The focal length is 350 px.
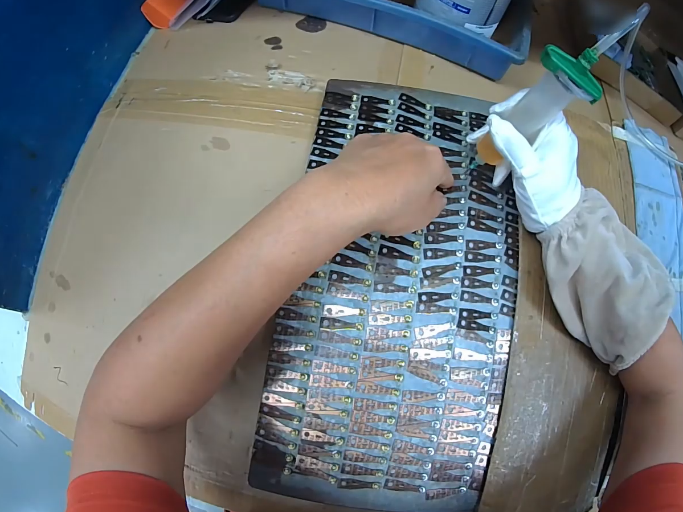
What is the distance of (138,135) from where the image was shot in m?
0.330

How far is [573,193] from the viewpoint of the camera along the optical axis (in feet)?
0.744

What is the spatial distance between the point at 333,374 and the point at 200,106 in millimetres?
312

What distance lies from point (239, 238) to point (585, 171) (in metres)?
0.338

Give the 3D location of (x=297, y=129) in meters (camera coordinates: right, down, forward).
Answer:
(-0.044, -0.127, 0.337)

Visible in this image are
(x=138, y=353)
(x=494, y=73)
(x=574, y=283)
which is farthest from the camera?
(x=494, y=73)

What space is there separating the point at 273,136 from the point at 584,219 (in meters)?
0.296

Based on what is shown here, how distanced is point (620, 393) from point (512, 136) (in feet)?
0.883

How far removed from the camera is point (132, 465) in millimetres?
143

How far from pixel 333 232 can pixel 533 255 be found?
200mm

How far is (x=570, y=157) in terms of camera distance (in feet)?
0.717

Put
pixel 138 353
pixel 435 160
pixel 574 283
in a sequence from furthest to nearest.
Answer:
1. pixel 574 283
2. pixel 435 160
3. pixel 138 353

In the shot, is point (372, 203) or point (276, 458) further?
point (276, 458)

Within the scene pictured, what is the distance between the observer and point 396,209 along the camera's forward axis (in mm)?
199

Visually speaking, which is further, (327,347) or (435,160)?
(327,347)

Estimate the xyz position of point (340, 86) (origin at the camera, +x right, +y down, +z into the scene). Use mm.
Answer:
(0, -176, 334)

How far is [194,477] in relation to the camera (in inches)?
10.22

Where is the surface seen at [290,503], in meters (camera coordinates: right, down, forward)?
(-0.045, 0.227, 0.259)

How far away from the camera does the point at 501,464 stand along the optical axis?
0.773 feet

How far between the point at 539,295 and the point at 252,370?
260mm

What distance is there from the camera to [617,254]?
222mm

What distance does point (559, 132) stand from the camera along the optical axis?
21.3cm

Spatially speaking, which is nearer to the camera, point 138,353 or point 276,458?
point 138,353
